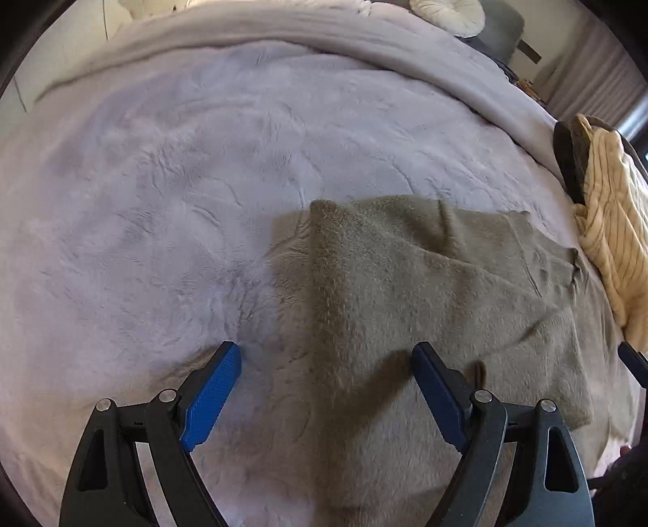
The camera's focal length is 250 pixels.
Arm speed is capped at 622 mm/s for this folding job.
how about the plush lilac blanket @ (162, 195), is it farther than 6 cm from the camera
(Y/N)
Y
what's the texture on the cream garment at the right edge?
ribbed knit lines
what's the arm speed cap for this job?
The arm speed is capped at 622 mm/s.
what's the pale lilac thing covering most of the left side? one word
blanket
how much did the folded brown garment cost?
can't tell from a photo
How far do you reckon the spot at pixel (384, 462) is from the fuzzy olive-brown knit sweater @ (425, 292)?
approximately 9.1 cm
